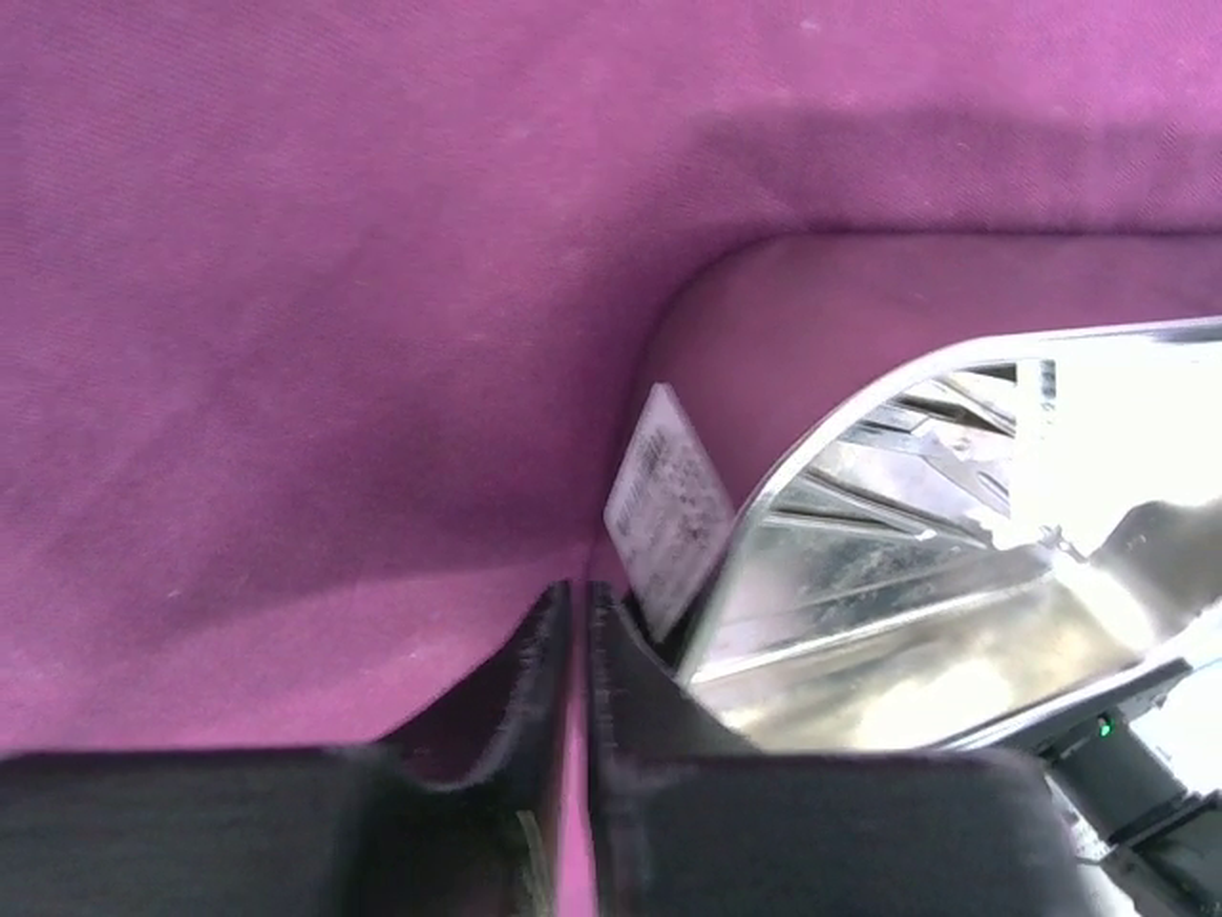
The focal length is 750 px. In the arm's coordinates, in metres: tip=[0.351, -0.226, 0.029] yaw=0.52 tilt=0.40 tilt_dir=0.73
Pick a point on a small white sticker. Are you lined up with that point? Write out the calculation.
Small white sticker: pixel (665, 507)
Where the gripper would land: (562, 544)
Gap right in the picture ≈ 0.010 m
Gap up in the picture ≈ 0.035 m
Picture right, in the arm's axes = (cos(yaw), sin(yaw)) = (cos(0.52), sin(0.52)) = (0.868, 0.497)
Picture up, in the arm's axes = (-sin(yaw), cos(yaw)) = (-0.497, 0.868)
Move = gap right * picture right + gap up * picture up = 0.010 * (0.868, 0.497) + 0.035 * (-0.497, 0.868) = (-0.009, 0.035) m
New position = tip + move = (0.351, -0.226) + (-0.009, 0.035) = (0.342, -0.191) m
Distance to move = sqrt((-0.009)^2 + 0.035^2) = 0.036 m
Lined up (within 0.02 m)? 0.036 >= 0.02, so no
